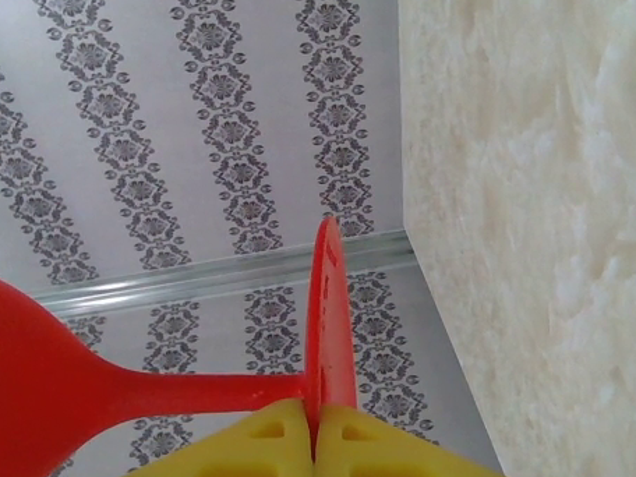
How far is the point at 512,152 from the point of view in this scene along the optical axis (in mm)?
340

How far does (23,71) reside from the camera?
599mm

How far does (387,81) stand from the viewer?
65.5cm

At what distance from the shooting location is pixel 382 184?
0.749 m

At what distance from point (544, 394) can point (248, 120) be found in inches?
18.11

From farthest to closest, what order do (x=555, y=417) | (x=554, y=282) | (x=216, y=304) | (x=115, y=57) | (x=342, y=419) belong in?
(x=216, y=304) → (x=115, y=57) → (x=555, y=417) → (x=554, y=282) → (x=342, y=419)

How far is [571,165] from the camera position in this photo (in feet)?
0.890

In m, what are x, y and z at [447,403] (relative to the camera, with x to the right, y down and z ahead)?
(0.145, 0.186, 0.620)

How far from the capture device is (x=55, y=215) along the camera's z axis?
71.9 cm

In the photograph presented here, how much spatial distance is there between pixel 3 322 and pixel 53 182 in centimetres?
63.1

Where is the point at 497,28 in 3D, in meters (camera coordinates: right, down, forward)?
(0.108, -0.127, 0.329)

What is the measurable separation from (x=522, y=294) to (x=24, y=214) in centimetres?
63.1

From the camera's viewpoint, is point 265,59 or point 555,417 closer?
point 555,417

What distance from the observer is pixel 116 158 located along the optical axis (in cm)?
68.0

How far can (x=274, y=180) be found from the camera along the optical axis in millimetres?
727

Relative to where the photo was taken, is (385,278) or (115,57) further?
(385,278)

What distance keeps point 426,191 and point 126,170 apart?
14.77 inches

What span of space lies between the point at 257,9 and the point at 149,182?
26.0 centimetres

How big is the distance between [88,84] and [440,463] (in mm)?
647

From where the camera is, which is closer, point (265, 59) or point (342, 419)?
point (342, 419)

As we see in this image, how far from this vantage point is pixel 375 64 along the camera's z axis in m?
0.642

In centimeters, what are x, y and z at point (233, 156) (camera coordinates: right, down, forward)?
(-10.8, -10.4, 69.8)

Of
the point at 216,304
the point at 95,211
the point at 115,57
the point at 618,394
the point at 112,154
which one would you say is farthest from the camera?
the point at 216,304
